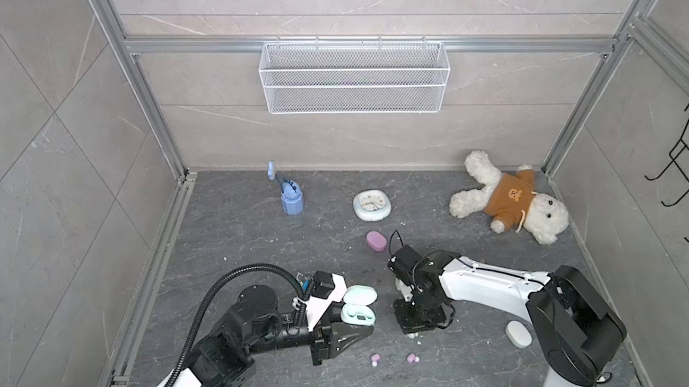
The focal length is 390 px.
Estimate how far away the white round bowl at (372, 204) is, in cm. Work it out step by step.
Edges: (352, 204), (391, 204)
True size ≈ 11.1 cm
Size in the image = 391 - 352 = 39 px
Depth = focal length × true size / size in the image = 390 × 11.1 / 39 = 111.0 cm
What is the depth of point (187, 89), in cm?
104.2
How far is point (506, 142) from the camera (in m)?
1.193
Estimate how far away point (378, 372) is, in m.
0.842
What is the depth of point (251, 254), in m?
1.037
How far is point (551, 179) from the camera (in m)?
1.284
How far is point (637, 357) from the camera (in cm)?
91.0
